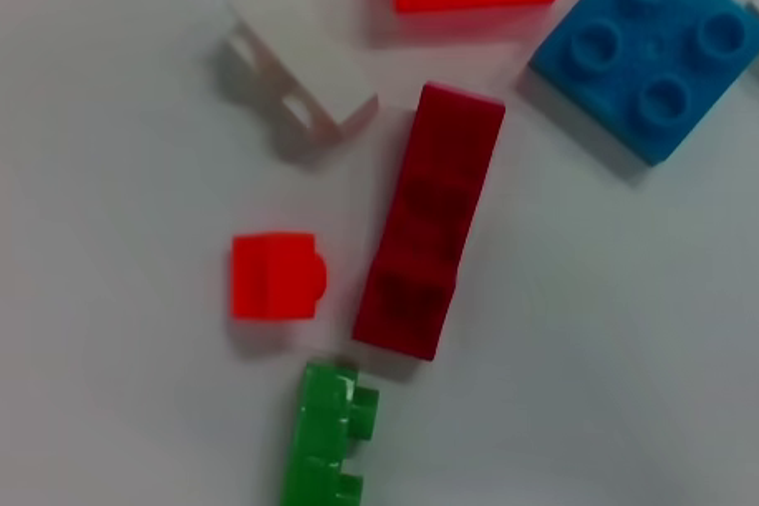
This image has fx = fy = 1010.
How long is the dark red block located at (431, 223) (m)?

0.05 meters

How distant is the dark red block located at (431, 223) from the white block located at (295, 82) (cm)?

4 centimeters

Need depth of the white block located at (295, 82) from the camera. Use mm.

182 millimeters

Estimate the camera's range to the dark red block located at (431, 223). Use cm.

18 centimeters

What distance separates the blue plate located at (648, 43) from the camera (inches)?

7 inches

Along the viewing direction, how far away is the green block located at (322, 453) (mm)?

176 millimeters

